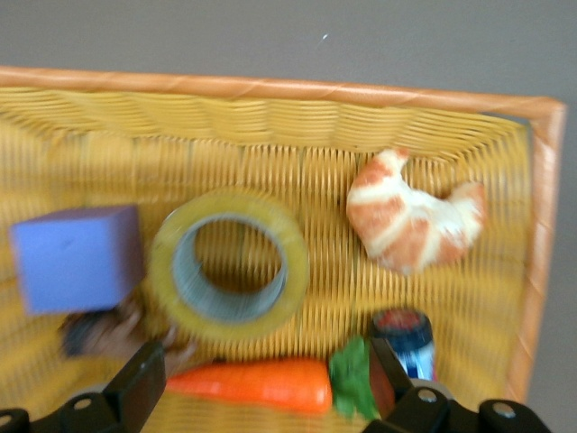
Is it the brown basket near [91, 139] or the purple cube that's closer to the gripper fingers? the purple cube
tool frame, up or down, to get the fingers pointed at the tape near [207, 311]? down
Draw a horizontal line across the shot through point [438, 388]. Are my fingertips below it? no
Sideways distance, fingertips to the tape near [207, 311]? left 5.0 cm
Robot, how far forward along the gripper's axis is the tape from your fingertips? 9.5 cm
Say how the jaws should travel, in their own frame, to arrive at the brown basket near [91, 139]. left 14.2 cm, then up 10.8 cm, then forward 11.8 cm
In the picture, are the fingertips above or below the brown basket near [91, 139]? below
